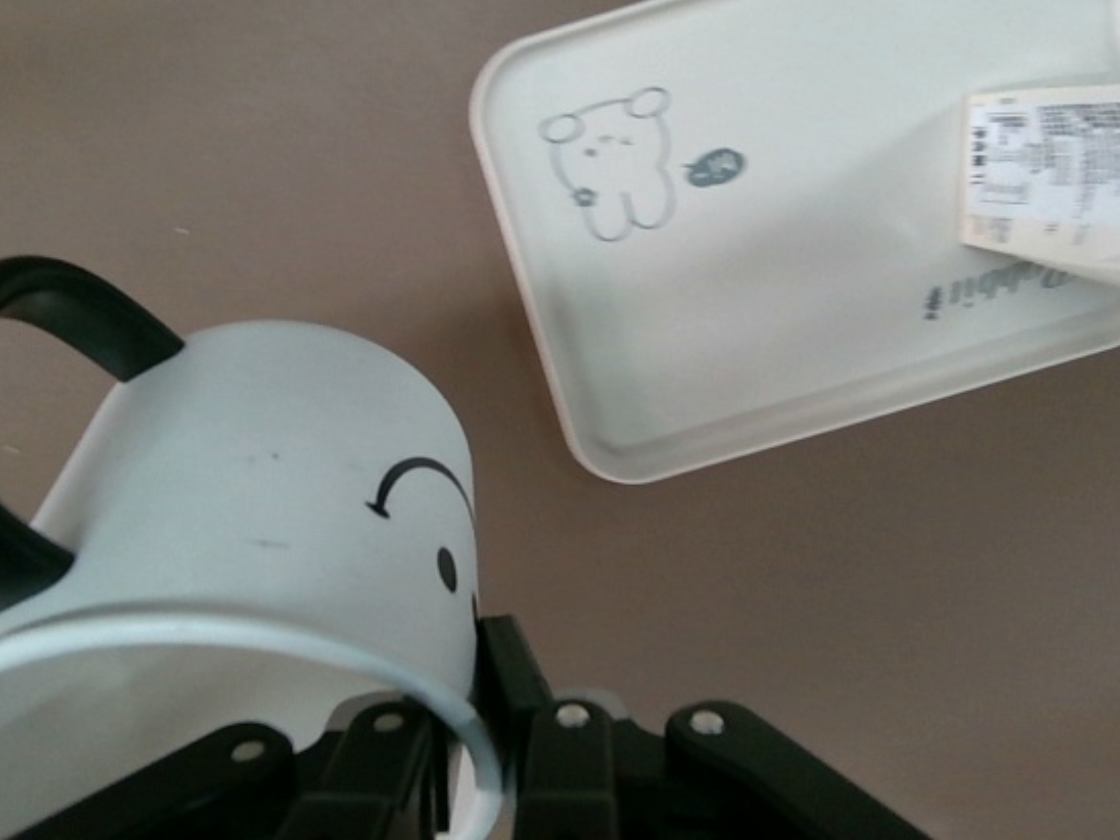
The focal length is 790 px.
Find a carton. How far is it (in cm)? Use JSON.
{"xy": [1067, 176], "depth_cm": 31.9}
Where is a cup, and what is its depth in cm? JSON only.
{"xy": [260, 473], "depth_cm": 12.8}
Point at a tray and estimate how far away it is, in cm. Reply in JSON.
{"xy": [771, 330], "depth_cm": 39.5}
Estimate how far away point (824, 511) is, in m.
0.421
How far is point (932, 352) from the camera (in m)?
0.400
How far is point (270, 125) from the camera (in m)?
0.362
